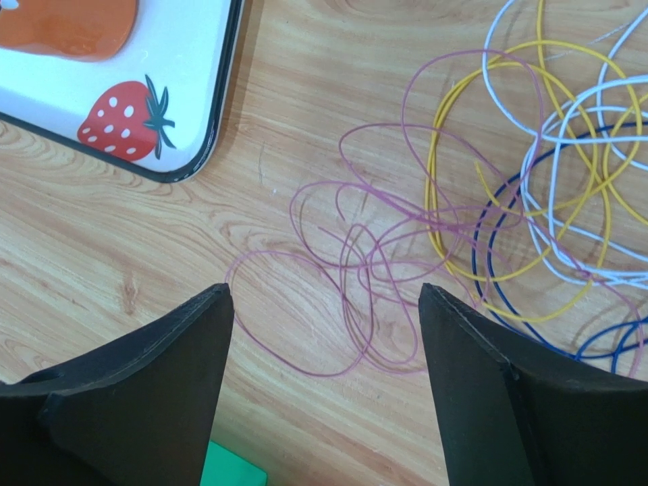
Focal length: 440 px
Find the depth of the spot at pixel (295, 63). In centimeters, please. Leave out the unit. 26.0
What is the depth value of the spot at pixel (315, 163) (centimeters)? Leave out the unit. 26.7
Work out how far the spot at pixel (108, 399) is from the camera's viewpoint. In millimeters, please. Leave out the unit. 67
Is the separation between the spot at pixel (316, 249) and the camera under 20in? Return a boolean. True
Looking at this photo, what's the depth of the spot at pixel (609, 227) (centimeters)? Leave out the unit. 20.7
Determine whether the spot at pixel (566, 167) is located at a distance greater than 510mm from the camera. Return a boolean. False
